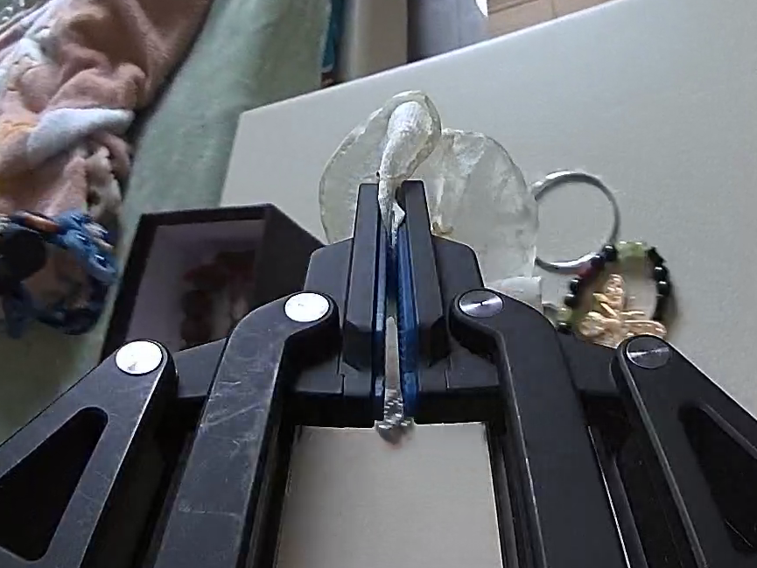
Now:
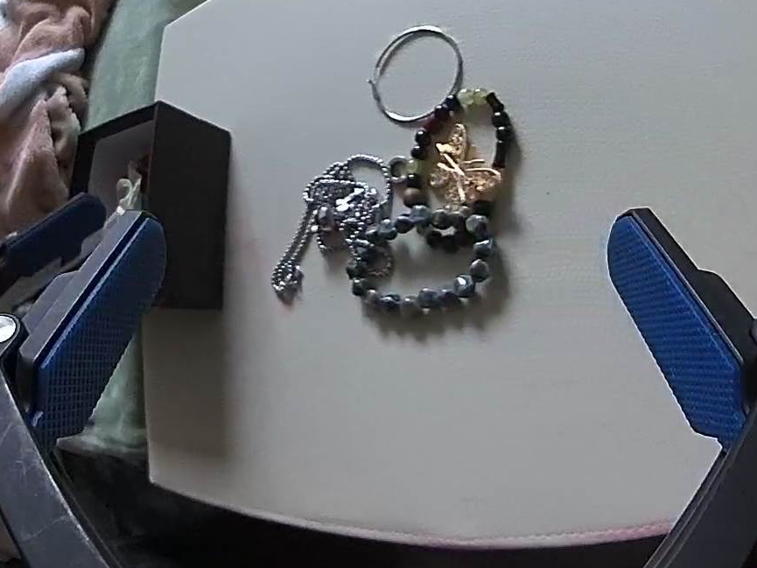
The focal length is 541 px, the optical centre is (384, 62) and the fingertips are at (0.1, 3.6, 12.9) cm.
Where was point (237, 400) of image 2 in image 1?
[307, 533]
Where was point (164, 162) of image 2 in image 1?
[270, 269]
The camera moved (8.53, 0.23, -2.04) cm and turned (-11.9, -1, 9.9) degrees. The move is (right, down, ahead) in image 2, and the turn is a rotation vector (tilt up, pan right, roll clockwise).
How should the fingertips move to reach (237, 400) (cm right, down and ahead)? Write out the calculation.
Match in image 1: (307, 533)
Lens distortion: too large to triangulate
Depth ≈ 24.9 cm
Right of the camera ≈ -8.1 cm
Down from the camera ≈ 18.7 cm
Offset = (right, down, depth) - fingertips = (-8.1, 18.7, 24.9) - (0.1, 3.6, 12.9) = (-8.2, 15.1, 12.0) cm
Between the fingers? no
